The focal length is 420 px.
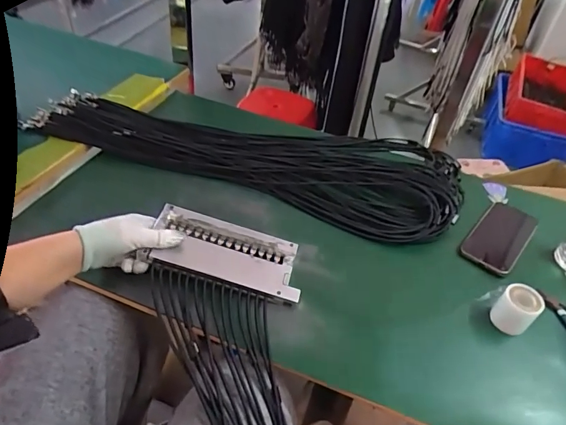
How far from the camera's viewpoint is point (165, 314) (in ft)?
1.75

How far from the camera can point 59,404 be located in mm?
503

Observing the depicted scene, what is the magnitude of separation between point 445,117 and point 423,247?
992 millimetres

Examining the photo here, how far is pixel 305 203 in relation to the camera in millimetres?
694

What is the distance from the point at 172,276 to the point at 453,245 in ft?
1.39

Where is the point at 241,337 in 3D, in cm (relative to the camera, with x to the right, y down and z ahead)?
(-5.2, 15.5, 52.6)

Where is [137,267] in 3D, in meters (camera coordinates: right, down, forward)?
(-0.189, 0.071, 0.550)

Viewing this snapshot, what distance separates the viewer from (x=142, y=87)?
2.875ft

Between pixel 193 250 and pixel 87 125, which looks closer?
pixel 193 250

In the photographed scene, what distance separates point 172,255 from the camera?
1.821ft

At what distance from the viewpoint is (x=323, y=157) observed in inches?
30.41

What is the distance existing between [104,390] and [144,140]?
0.41 m

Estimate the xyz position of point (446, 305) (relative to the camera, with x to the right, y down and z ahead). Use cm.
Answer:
(22.4, 12.7, 58.1)

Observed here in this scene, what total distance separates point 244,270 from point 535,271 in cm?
46.0

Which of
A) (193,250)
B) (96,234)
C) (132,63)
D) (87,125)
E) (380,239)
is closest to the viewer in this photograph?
(96,234)

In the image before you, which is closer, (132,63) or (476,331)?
(476,331)

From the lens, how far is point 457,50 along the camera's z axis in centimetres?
113.0

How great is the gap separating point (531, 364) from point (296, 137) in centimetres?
52.5

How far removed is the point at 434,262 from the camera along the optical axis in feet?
2.08

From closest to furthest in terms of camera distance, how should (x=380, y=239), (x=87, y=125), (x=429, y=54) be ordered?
(x=380, y=239) < (x=87, y=125) < (x=429, y=54)

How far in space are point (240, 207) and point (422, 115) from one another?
175.7 cm

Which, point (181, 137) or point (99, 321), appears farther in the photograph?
point (181, 137)

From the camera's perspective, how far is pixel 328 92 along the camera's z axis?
141.8 centimetres
